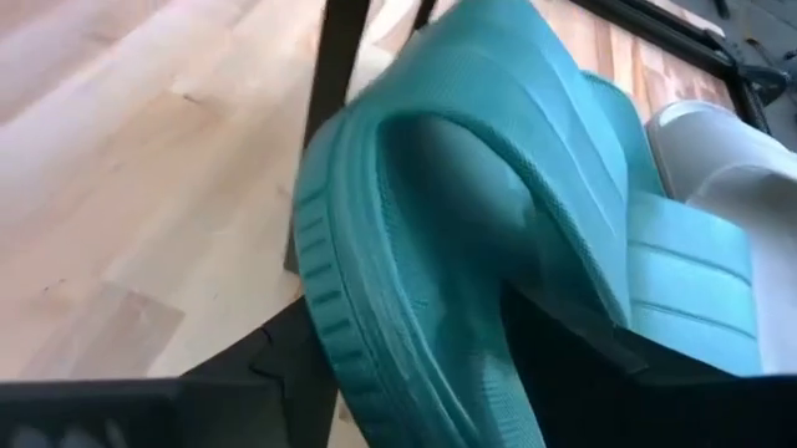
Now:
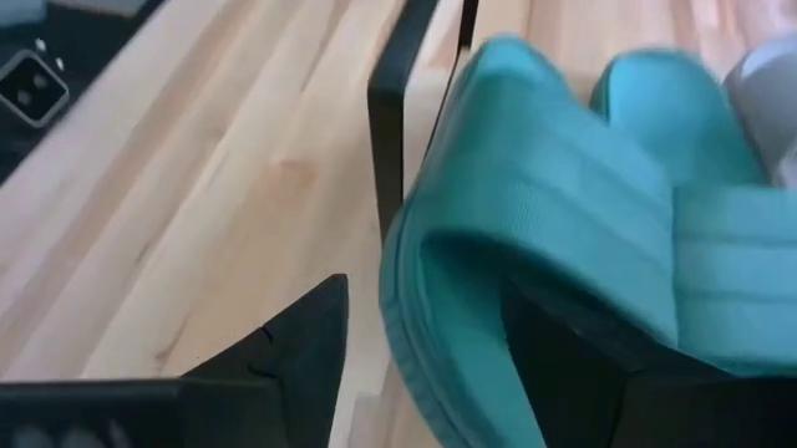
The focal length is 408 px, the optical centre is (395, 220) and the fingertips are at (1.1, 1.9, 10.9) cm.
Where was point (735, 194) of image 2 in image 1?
[668, 205]
